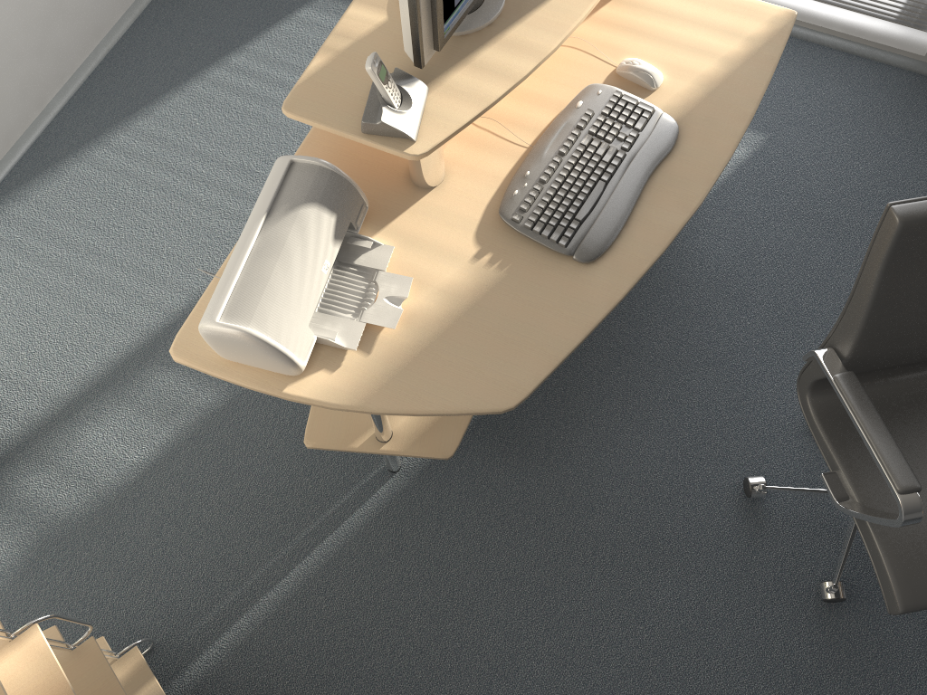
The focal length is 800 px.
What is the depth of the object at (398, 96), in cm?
165.4
